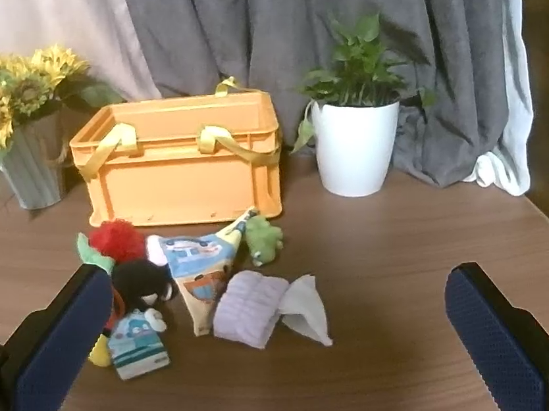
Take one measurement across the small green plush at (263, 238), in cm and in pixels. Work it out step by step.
True size ≈ 6.1 cm
Opposite edges: (255, 215), (271, 261)
Size in pixels = √((271 - 255)² + (261 - 215)²) = 49 px
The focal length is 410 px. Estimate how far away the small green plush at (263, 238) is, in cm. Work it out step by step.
Distance from the camera = focal length × true size / size in pixels = 410 × 6.1 / 49 = 51.0 cm
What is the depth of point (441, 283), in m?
0.434
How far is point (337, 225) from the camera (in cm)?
55.9
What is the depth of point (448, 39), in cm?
55.2
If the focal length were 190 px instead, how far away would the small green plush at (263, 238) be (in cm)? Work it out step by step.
Distance from the camera = focal length × true size / size in pixels = 190 × 6.1 / 49 = 23.7 cm
